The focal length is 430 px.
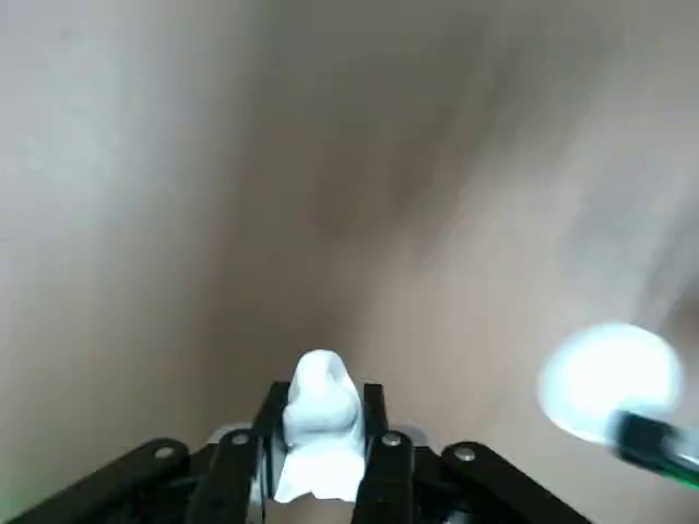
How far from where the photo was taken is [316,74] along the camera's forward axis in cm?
27.6

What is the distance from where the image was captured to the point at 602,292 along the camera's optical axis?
36.5 centimetres

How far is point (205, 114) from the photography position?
278 millimetres

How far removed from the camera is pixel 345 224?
318 millimetres

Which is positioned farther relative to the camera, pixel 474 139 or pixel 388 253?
pixel 388 253

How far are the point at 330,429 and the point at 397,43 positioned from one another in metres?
0.245

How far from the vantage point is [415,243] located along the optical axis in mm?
330

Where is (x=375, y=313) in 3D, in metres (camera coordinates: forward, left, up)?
(0.350, -0.020, -0.038)

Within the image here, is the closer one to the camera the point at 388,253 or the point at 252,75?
the point at 252,75

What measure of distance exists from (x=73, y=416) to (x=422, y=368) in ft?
0.991

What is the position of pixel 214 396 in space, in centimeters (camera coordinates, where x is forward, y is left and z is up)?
(36.6, 11.8, -11.2)

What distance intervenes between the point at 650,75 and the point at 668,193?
0.311 feet

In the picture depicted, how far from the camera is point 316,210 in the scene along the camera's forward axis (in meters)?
0.312

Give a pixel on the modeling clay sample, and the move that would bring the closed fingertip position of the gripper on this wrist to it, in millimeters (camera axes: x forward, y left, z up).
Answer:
(323, 427), offset (-23, 0, 1)

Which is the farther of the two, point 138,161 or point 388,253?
point 388,253

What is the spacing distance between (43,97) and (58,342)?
0.182 m

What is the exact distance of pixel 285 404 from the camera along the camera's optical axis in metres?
0.136

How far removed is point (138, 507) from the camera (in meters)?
0.095
